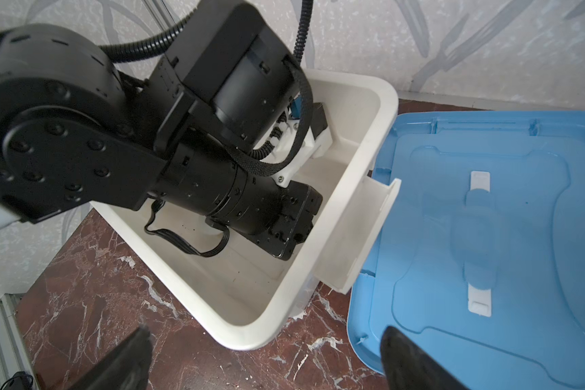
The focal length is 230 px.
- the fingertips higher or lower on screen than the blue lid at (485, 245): lower
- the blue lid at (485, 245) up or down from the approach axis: down
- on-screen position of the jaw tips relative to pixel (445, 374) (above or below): above
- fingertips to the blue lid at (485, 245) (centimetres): 30.5
